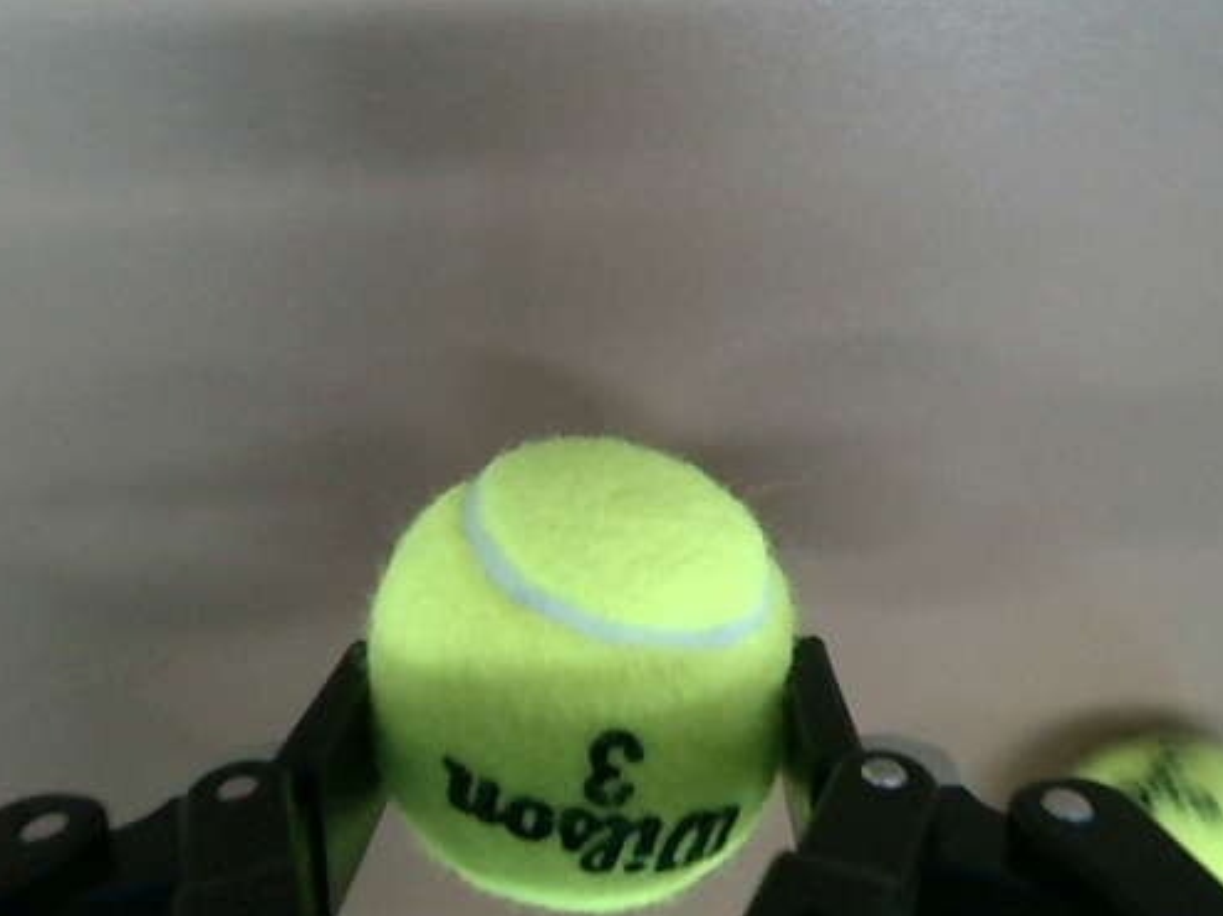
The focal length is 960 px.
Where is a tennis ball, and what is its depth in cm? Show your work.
Pixel: (580, 622)
Opposite edges: (370, 674), (786, 674)
Span in pixels = 786 - 370 = 416 px
Physical span ≈ 5.9 cm
Depth = focal length · physical span / span in pixels = 960 · 5.9 / 416 = 13.6 cm
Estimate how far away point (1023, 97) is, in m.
0.190
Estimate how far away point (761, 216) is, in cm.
19.9
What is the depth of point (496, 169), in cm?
19.7
